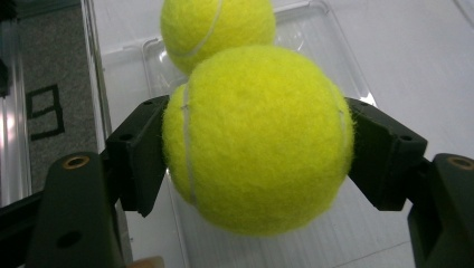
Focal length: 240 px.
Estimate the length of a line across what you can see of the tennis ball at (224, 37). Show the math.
True size ≈ 5.5 cm
Opposite edges: (163, 37), (273, 37)
Size in pixels = 273 − 163 = 110 px
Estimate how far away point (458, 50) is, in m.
0.18
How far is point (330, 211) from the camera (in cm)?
14.9
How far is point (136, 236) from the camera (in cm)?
14.5
